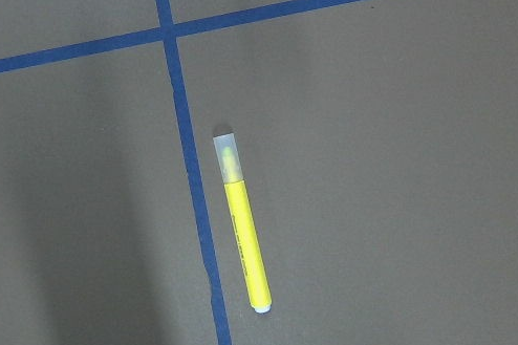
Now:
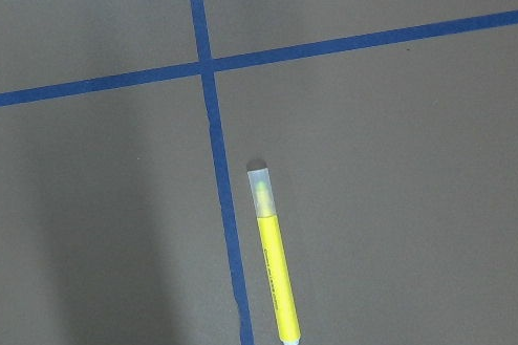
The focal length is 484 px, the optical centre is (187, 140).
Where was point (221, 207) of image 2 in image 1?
[188, 174]
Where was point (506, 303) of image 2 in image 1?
[479, 262]
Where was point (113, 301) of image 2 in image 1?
[83, 273]
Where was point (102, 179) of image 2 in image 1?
[66, 151]
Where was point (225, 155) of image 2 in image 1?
[191, 122]
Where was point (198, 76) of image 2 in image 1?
[160, 42]
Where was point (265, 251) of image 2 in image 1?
[233, 217]
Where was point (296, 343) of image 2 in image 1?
[267, 309]
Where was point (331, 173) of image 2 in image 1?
[298, 136]
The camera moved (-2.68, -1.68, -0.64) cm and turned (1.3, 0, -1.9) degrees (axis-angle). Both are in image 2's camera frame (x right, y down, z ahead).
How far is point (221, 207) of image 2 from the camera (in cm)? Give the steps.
Match in image 1: (188, 174)
Lens distortion: small
Without the rotation = (188, 174) rotated by (-1.3, 0, 1.9) degrees = (187, 185)
Disparity in x = 187 − 221 = -34 px
Pixels from centre = 187 − 187 = 0 px
Depth = (focal length × move right − pixels from centre × move ahead) ÷ disparity = (484 × (-2.68) − 0 × (-0.64)) ÷ (-34) = (-1297.12 − 0) ÷ (-34) = -1297.12 ÷ (-34) = 38.2 cm
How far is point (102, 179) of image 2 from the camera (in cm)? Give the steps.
Match in image 1: (66, 151)
Lens distortion: small
Without the rotation = (66, 151) rotated by (-1.3, 0, 1.9) degrees = (65, 158)
Disparity in x = 65 − 102 = -37 px
Pixels from centre = 65 − 187 = -122 px
Depth = (focal length × move right − pixels from centre × move ahead) ÷ disparity = (484 × (-2.68) − (-122) × (-0.64)) ÷ (-37) = (-1297.12 − 78.08) ÷ (-37) = -1375.2 ÷ (-37) = 37.2 cm
